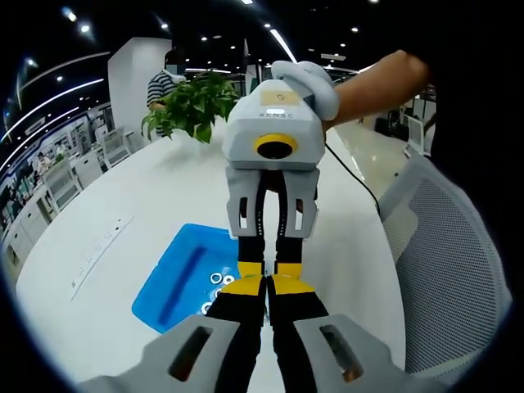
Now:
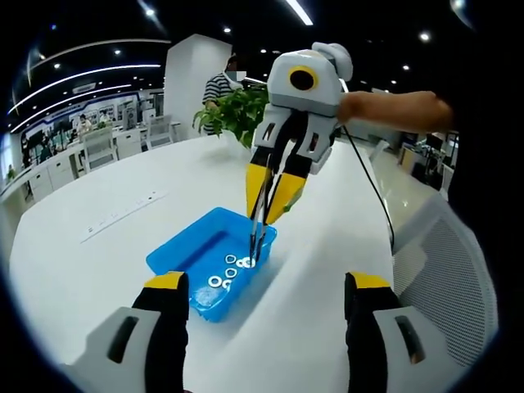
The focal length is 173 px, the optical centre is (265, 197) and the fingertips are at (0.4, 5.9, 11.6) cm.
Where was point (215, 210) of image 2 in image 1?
[184, 227]
